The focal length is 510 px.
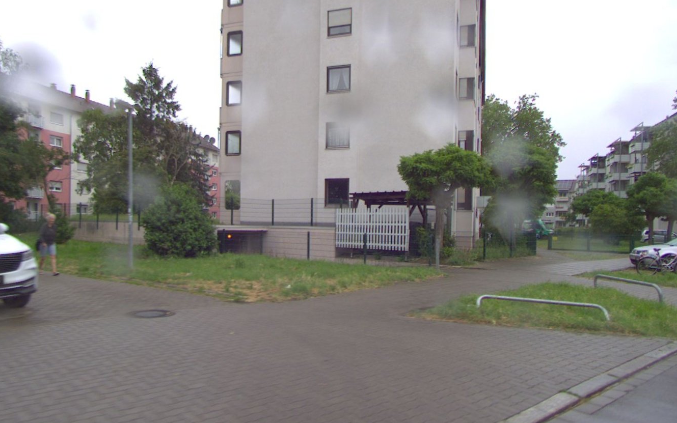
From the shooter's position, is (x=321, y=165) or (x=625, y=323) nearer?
(x=625, y=323)

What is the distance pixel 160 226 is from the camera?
58.6 ft

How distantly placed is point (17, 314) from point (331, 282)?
6.34 m

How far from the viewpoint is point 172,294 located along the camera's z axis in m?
10.0

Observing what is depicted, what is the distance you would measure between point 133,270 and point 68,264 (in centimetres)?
345

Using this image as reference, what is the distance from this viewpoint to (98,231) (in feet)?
94.9

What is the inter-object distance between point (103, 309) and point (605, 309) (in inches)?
322

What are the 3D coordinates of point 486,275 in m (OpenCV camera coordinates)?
(4.10, 1.73, 14.66)

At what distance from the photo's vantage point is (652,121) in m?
69.6

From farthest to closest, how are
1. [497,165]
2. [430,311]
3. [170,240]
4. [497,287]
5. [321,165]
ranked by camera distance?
[321,165] > [497,165] > [170,240] > [497,287] > [430,311]

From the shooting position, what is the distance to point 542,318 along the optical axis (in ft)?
26.6

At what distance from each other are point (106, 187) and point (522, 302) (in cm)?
1507

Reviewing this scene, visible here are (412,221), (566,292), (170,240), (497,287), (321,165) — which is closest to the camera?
(566,292)

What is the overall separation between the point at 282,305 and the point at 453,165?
1078 cm

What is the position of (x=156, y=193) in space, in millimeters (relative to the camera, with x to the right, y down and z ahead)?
(-7124, -698, 19176)

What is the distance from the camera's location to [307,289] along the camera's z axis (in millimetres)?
10577

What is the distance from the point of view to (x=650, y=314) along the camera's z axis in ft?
28.5

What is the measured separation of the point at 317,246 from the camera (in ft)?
73.0

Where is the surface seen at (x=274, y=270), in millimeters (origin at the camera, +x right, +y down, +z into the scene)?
(-1750, 1552, 13685)

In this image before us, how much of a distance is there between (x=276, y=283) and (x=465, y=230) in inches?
732

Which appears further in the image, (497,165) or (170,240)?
(497,165)

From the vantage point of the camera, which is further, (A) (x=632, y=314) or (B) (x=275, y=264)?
(B) (x=275, y=264)

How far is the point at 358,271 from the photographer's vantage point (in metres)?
13.6
